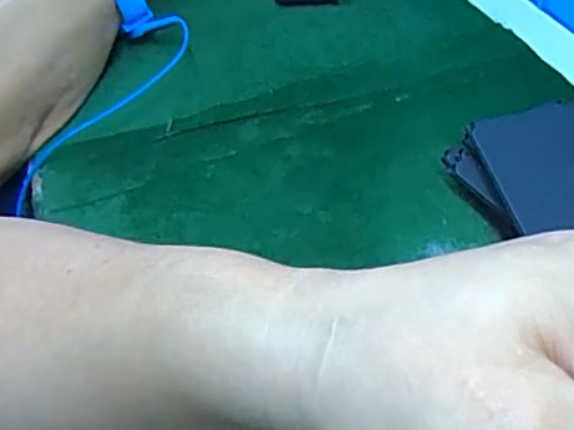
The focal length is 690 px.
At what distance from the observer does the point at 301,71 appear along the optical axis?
0.42 meters

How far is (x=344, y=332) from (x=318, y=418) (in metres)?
0.02

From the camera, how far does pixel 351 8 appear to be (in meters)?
0.47

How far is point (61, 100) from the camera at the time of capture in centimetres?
39.7

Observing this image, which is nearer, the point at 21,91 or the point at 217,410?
the point at 217,410

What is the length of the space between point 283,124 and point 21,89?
5.41 inches

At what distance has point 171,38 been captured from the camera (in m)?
0.46

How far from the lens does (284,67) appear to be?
42.9cm

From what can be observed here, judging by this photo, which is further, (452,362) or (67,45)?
(67,45)

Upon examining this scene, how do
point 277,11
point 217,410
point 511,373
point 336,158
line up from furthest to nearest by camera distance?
point 277,11 > point 336,158 > point 217,410 > point 511,373

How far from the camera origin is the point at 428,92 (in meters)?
0.40

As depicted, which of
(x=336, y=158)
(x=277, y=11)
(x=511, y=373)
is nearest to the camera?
(x=511, y=373)

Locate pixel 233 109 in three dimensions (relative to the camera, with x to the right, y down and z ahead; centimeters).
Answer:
(-3.0, -6.1, 40.1)

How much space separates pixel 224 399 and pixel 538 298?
78mm

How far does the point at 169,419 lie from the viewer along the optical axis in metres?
0.19

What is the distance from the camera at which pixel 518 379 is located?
0.408 feet

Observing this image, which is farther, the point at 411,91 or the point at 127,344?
the point at 411,91

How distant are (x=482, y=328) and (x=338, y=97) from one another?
11.33 inches

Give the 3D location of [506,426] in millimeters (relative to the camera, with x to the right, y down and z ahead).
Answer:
(39, 37, 122)

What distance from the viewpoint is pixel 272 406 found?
159mm

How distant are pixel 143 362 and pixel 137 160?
21.0 cm

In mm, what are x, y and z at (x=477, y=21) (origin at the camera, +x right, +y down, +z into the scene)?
(130, -132, 452)

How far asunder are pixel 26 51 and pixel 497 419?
0.34 metres
